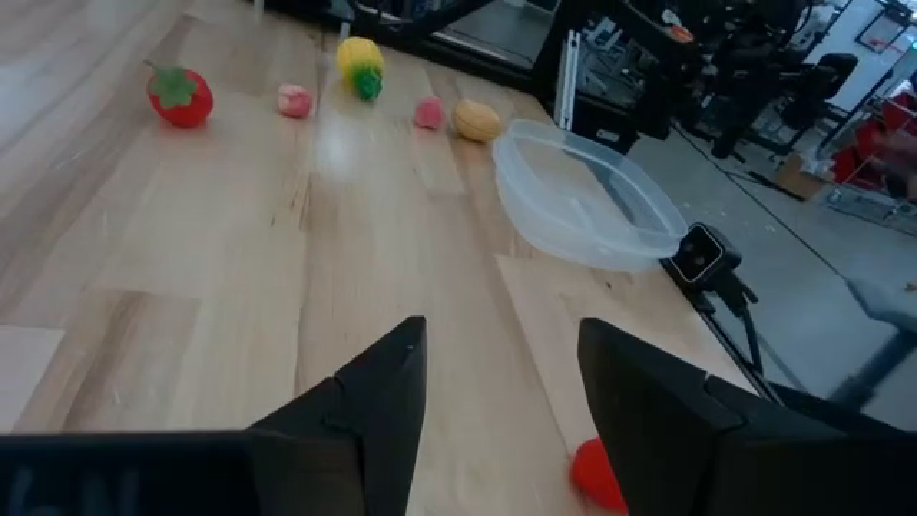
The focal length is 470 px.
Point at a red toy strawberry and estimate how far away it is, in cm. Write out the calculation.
Pixel: (179, 93)
Opposite edges: (179, 68), (179, 126)
Size in the image = 126 - 68 = 58 px
True size ≈ 3.9 cm
Distance = focal length × true size / size in the image = 470 × 3.9 / 58 = 31.6 cm
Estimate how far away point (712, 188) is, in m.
3.455
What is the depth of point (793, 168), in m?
4.093
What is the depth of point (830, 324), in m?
2.431
